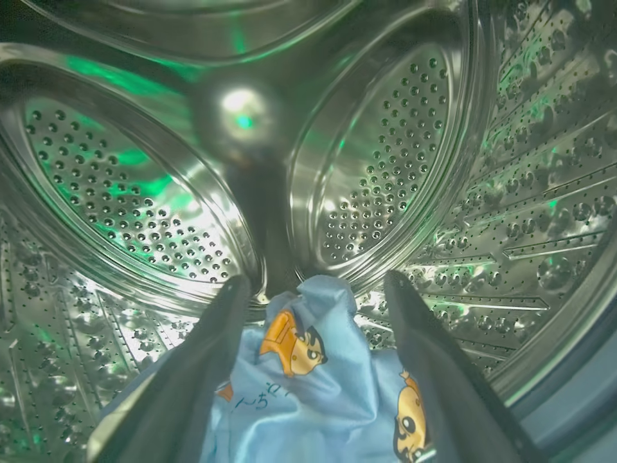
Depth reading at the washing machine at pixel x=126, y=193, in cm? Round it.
roughly 37 cm
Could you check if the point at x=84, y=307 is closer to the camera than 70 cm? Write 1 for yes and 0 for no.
1
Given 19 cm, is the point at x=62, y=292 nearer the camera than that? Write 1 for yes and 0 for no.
0
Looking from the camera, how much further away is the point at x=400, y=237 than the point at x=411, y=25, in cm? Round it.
roughly 11 cm
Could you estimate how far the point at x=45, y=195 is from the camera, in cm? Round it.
roughly 36 cm
